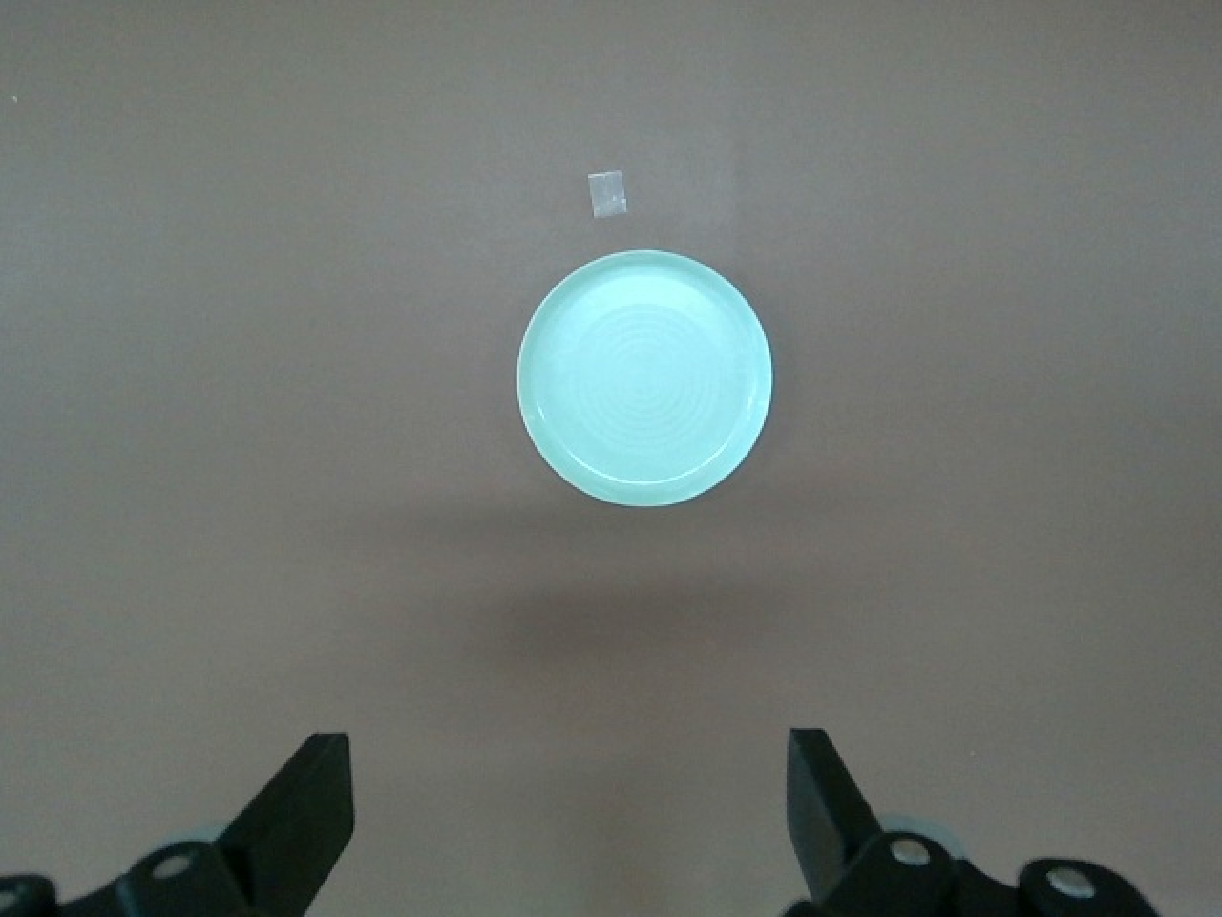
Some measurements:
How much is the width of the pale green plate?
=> 18.4 centimetres.
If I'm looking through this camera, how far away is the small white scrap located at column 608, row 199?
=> 52.6 centimetres.
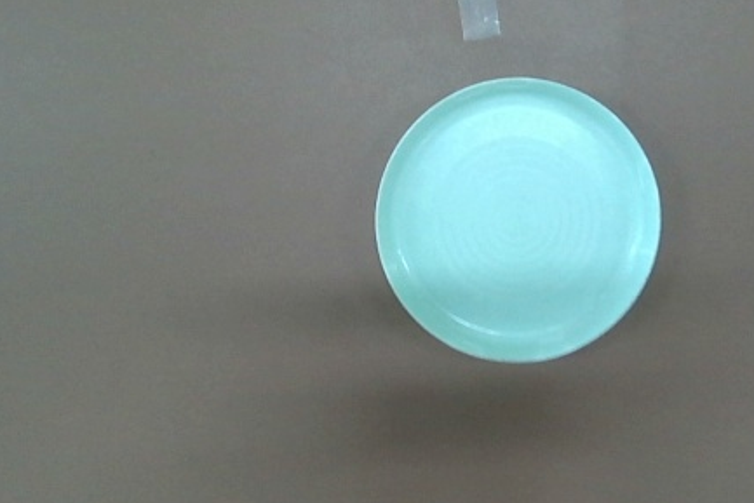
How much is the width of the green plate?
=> 18.5 centimetres.
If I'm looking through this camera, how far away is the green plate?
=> 44.9 centimetres.
